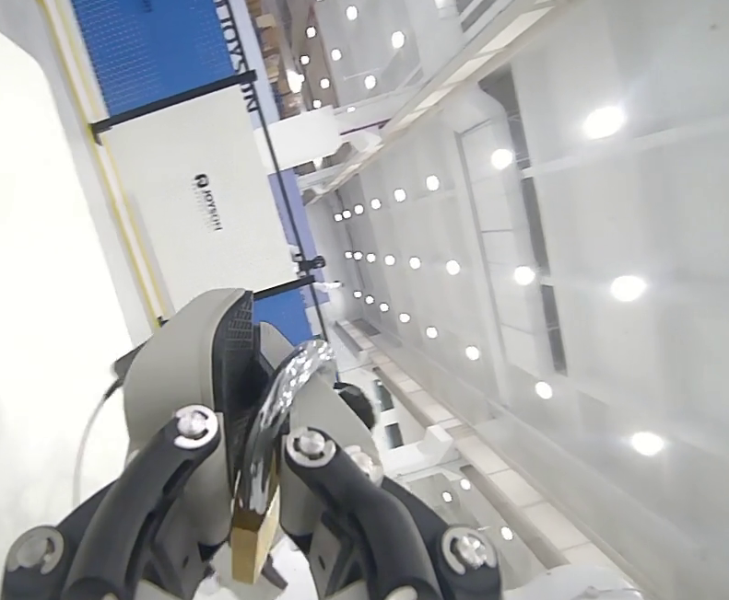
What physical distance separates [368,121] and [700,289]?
13.433 feet

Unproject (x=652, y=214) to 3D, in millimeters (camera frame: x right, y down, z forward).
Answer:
(2334, -689, 4164)

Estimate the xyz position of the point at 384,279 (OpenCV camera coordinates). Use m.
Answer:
(0.320, -0.340, 7.678)

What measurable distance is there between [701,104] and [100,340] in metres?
4.367

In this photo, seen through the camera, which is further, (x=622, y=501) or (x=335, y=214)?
(x=335, y=214)

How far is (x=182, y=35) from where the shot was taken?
2.750 meters

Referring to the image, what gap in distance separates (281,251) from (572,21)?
328.6 centimetres

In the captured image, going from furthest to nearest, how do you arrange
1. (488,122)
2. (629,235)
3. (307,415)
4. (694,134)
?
(488,122), (629,235), (694,134), (307,415)

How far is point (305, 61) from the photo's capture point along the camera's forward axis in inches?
279.60

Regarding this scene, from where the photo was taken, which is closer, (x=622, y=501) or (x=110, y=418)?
(x=110, y=418)

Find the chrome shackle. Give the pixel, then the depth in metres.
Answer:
(291, 386), 0.107 metres

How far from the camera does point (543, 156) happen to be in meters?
4.907

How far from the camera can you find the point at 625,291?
455.0 centimetres

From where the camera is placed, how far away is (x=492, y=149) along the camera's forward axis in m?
5.486

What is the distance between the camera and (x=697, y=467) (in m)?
4.342

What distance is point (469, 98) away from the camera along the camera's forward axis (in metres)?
5.495

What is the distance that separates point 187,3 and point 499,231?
4188 mm

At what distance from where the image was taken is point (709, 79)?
3.531 m

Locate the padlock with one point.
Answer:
(252, 541)
